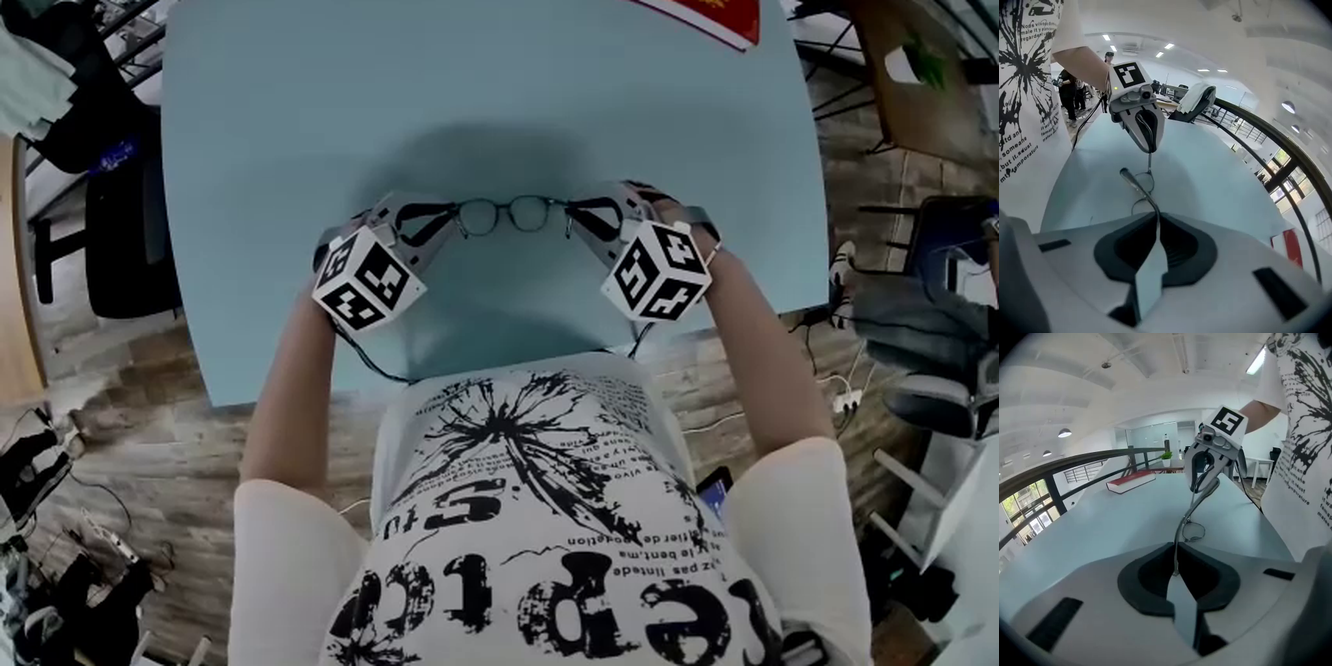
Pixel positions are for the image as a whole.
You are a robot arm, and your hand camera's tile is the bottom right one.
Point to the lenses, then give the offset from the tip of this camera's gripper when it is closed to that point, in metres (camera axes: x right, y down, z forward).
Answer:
[1192,531], offset (0.046, 0.029, 0.119)

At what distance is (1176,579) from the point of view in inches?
5.42

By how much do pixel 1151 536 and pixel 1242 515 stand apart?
10.37 inches

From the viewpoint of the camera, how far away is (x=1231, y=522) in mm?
229

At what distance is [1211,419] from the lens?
15.3 cm

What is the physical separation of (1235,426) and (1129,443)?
6043 mm

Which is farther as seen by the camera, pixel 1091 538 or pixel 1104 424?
pixel 1104 424

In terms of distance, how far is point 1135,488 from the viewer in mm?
550

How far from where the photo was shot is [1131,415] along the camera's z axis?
109.59 inches

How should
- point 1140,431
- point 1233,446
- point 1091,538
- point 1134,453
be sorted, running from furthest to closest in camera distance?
point 1140,431
point 1134,453
point 1091,538
point 1233,446

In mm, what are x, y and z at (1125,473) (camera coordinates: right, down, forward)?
(-1535, -967, 3563)

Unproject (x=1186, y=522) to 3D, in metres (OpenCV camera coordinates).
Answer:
(0.056, 0.061, 0.257)

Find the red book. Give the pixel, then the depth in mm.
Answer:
[1131,483], 545 mm

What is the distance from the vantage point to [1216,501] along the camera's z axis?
331mm

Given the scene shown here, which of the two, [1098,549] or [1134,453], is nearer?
[1098,549]

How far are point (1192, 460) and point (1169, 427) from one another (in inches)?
213.19

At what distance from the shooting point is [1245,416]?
0.374 ft

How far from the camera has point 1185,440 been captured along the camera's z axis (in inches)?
199.64

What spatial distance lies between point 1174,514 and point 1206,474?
0.157m
